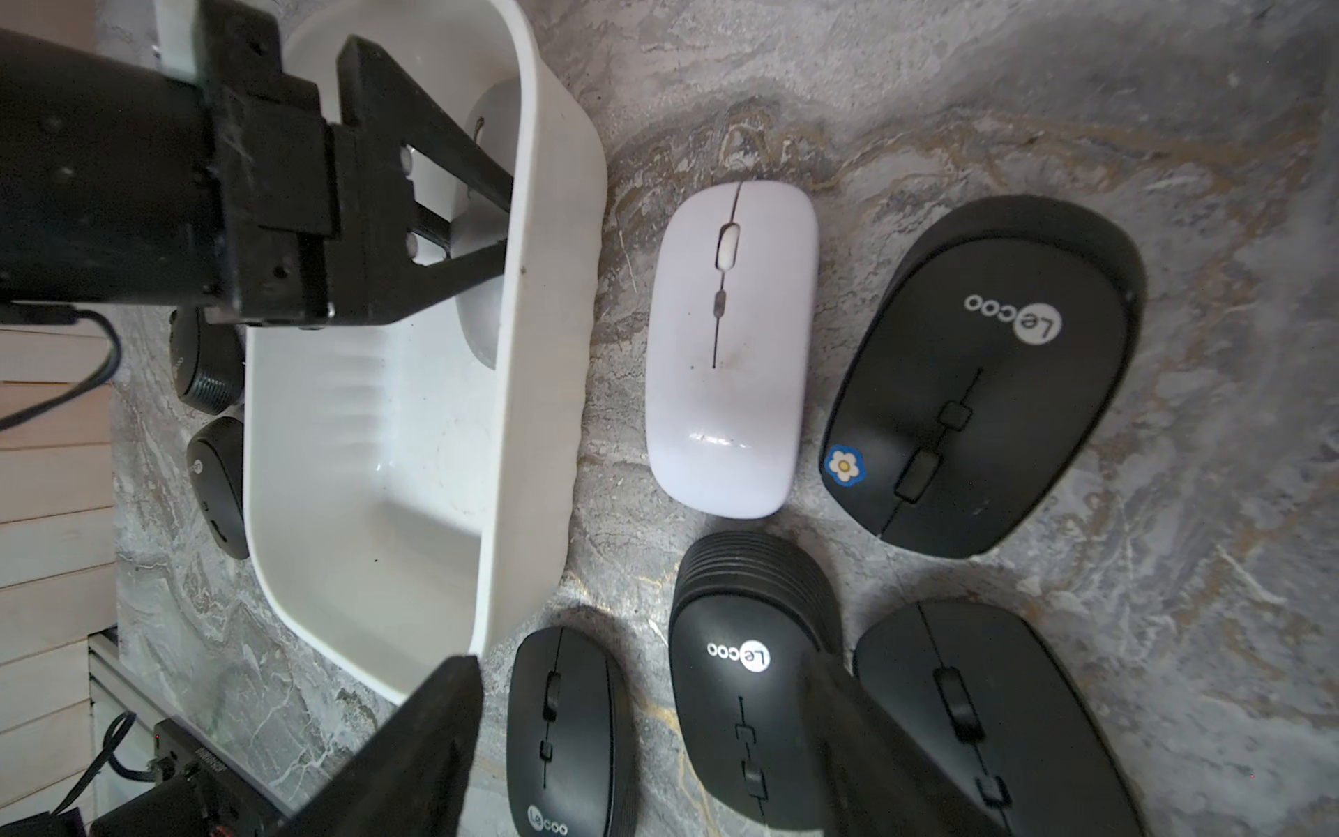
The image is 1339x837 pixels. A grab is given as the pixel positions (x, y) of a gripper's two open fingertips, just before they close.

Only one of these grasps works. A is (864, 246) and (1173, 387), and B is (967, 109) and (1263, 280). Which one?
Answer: A

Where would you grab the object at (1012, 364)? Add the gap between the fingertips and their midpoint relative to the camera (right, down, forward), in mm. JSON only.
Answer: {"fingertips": [[854, 288], [1119, 451]], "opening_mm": 81, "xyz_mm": [100, -14, 141]}

